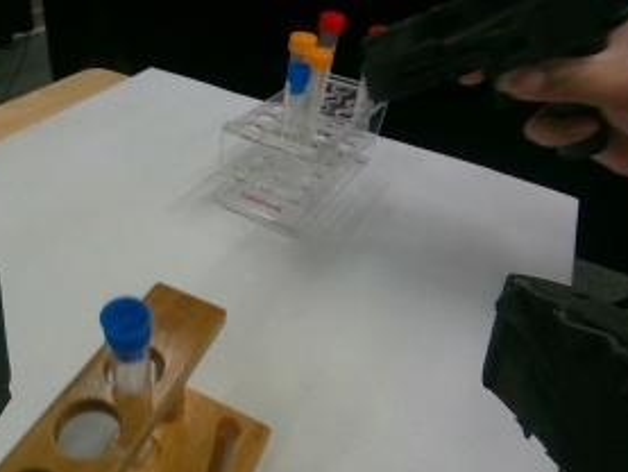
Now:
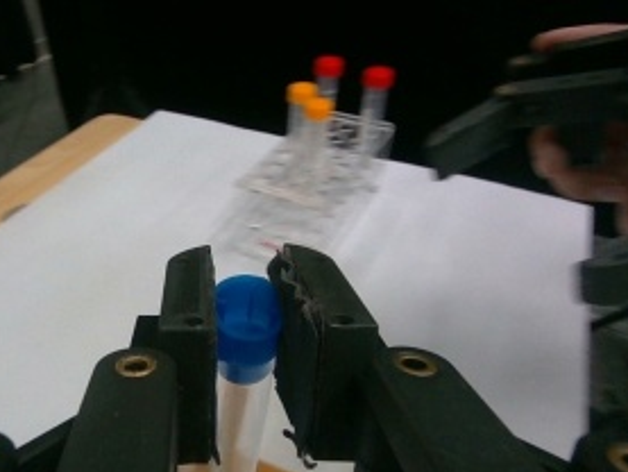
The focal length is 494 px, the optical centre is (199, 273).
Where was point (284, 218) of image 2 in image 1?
[272, 171]
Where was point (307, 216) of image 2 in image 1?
[294, 172]
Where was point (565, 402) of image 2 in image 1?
hidden
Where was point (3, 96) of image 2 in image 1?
out of view
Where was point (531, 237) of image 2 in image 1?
[520, 220]
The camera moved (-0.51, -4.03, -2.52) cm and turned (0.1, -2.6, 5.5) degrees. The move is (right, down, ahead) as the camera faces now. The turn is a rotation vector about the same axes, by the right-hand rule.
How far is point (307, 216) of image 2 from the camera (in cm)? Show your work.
Same point in image 1: (294, 172)
Lens distortion: small
With the camera's turn undone = (294, 172) rotated by (-0.1, 2.6, -5.5) degrees = (307, 162)
Parallax in y = 162 - 216 = -54 px
Pixels from centre = 162 - 273 = -111 px
Depth = (focal length * move down - pixels from centre * move ahead) / parallax = (494 * (-4.03) - (-111) * (-2.52)) / (-54) = (-1990.82 - 279.72) / (-54) = -2270.54 / (-54) = 42.0 cm
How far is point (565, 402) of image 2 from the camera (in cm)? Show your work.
Same point in image 1: hidden, so can't triangulate
Estimated depth: about 31.6 cm
